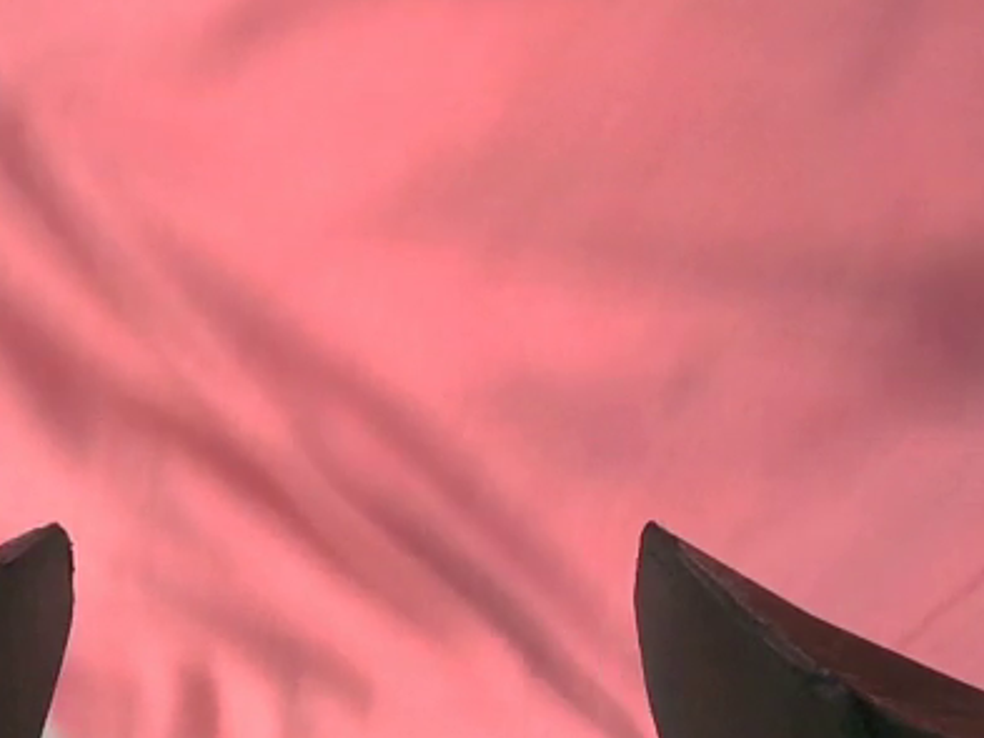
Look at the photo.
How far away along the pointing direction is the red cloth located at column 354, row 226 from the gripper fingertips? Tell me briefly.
9.3 cm from the fingertips.
